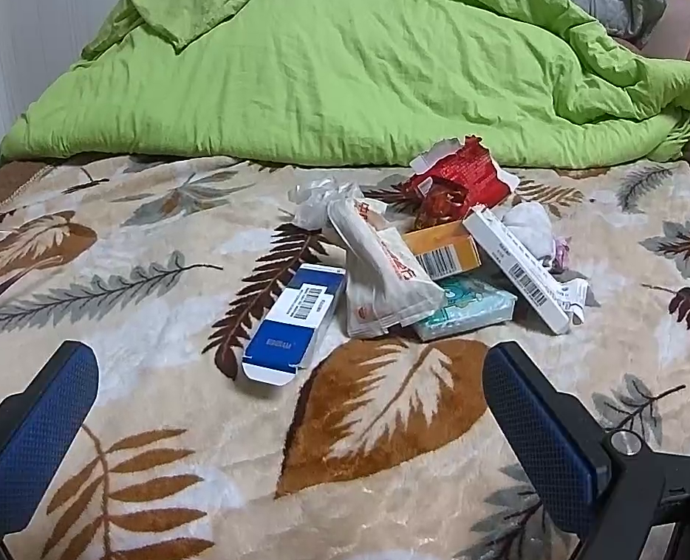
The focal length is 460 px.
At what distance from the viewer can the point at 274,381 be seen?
0.25 metres

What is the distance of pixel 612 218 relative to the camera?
0.48 meters

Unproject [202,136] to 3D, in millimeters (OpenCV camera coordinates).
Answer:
(-197, -198, 588)

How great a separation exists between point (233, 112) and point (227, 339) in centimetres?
40.3

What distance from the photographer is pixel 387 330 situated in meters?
0.31

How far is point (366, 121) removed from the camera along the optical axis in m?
0.60

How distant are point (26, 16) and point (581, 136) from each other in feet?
4.08

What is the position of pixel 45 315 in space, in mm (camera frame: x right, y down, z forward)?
(-244, 37, 317)

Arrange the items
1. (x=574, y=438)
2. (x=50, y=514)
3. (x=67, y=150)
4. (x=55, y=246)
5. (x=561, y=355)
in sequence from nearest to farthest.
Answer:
(x=574, y=438) → (x=50, y=514) → (x=561, y=355) → (x=55, y=246) → (x=67, y=150)

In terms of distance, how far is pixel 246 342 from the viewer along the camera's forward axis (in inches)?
12.13

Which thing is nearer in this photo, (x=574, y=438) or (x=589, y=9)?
(x=574, y=438)

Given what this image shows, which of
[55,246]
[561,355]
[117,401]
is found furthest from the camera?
[55,246]

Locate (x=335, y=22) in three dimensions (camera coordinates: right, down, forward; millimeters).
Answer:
(-8, -409, 645)

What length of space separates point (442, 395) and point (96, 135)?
592mm

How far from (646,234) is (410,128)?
0.35 meters

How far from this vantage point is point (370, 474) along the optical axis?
0.728 feet

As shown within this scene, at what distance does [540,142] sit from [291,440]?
0.56 m

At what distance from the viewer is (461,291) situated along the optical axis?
327mm

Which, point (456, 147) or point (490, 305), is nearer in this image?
point (490, 305)

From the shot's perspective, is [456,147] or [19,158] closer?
[456,147]

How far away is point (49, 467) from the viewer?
0.254 ft

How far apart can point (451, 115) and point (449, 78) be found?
0.07m

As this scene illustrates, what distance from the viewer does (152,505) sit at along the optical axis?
196 mm
